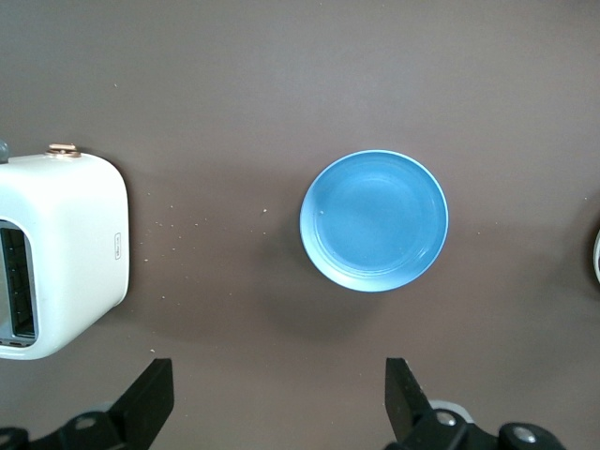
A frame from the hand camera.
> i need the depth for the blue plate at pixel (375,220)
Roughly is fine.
51 cm
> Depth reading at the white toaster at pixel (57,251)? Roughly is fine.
38 cm
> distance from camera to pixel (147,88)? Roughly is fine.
48 cm
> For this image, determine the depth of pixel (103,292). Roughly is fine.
48 cm
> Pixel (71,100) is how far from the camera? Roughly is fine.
49 cm
